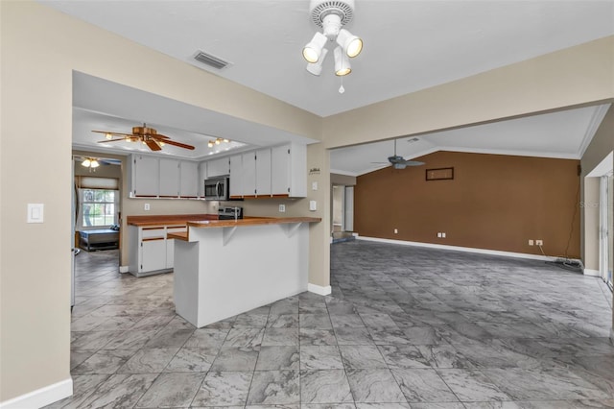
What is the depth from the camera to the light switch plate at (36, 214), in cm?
161.0
